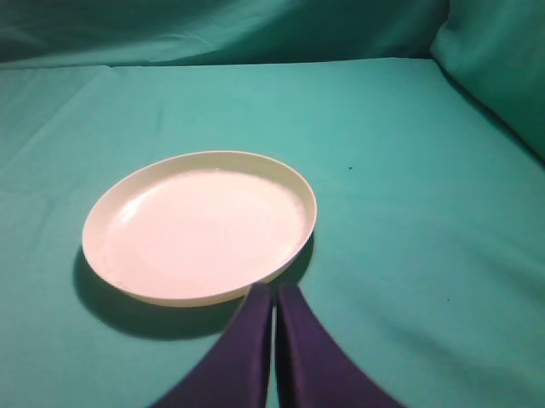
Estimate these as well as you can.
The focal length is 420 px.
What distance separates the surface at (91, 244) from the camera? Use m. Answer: Around 0.316 m.
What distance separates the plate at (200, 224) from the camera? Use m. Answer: Around 0.353 m.
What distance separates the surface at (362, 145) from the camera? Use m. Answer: Around 0.452 m.
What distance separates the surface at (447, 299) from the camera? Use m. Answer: Around 0.283 m.
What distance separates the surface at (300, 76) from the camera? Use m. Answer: Around 0.621 m.
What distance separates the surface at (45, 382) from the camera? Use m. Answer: Around 0.244 m.
